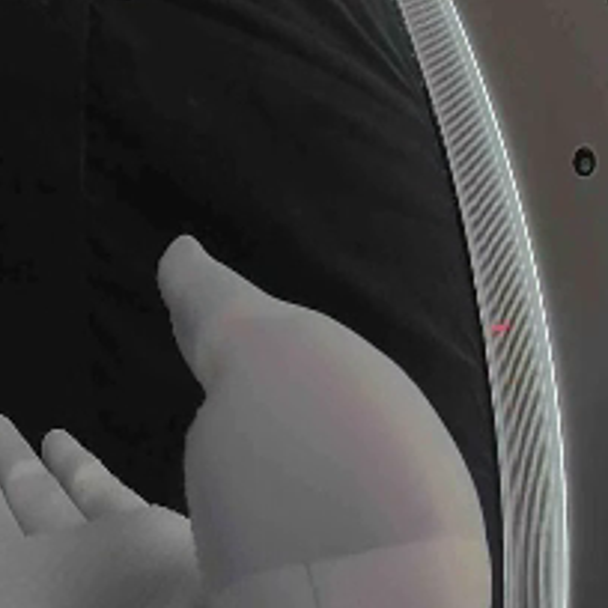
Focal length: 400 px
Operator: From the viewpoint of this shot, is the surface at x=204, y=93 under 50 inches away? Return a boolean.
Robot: True
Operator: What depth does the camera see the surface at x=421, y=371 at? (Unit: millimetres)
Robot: 1156 millimetres from the camera.
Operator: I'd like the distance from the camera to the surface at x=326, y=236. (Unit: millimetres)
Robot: It's 970 millimetres away.
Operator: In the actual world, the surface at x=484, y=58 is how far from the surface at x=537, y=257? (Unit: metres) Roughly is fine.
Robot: About 0.62 metres, straight-line.
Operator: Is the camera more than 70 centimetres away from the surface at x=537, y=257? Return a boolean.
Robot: True
